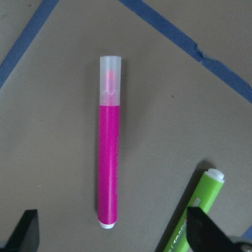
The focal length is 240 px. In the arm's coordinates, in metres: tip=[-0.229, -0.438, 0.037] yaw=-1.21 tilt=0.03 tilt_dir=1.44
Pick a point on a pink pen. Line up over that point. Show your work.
Pink pen: pixel (107, 163)
Going straight down, the gripper lands at: (109, 196)
Gap right in the picture ≈ -0.001 m
Gap up in the picture ≈ 0.027 m
Picture right, in the arm's axes = (cos(yaw), sin(yaw)) = (cos(-1.21), sin(-1.21)) = (0.353, -0.936)
Picture up, in the arm's axes = (-sin(yaw), cos(yaw)) = (0.936, 0.353)
Move = gap right · picture right + gap up · picture up = -0.001 · (0.353, -0.936) + 0.027 · (0.936, 0.353) = (0.025, 0.010) m
Target = tip + move = (-0.229, -0.438) + (0.025, 0.010) = (-0.204, -0.428) m
Length of the move = √(0.025² + 0.010²) = 0.027 m
Lined up already (within 0.02 m)? 0.027 ≥ 0.02, so no
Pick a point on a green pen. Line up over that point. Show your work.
Green pen: pixel (206, 192)
Going straight down, the gripper lands at: (109, 196)
Gap right in the picture ≈ 0.073 m
Gap up in the picture ≈ 0.003 m
Picture right, in the arm's axes = (cos(yaw), sin(yaw)) = (cos(-1.21), sin(-1.21)) = (0.353, -0.936)
Picture up, in the arm's axes = (-sin(yaw), cos(yaw)) = (0.936, 0.353)
Move = gap right · picture right + gap up · picture up = 0.073 · (0.353, -0.936) + 0.003 · (0.936, 0.353) = (0.029, -0.067) m
Target = tip + move = (-0.229, -0.438) + (0.029, -0.067) = (-0.200, -0.505) m
Length of the move = √(0.029² + (-0.067)²) = 0.073 m
Lined up already (within 0.02 m)? 0.073 ≥ 0.02, so no
